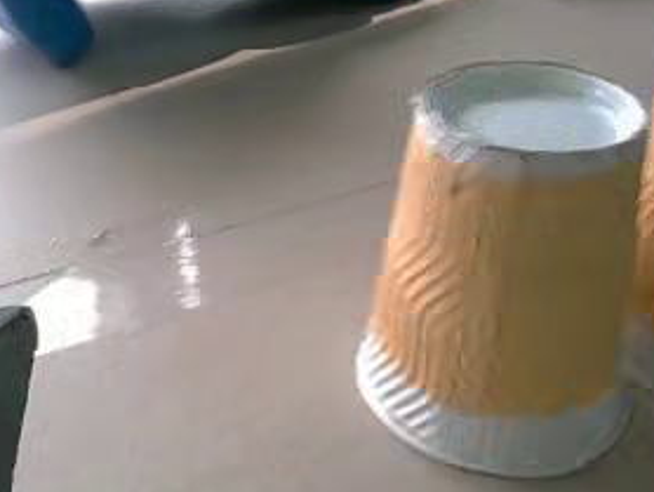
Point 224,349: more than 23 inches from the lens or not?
no
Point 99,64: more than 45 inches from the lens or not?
no
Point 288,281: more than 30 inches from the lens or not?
no
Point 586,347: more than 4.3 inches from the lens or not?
yes
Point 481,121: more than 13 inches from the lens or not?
no
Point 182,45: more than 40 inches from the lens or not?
no
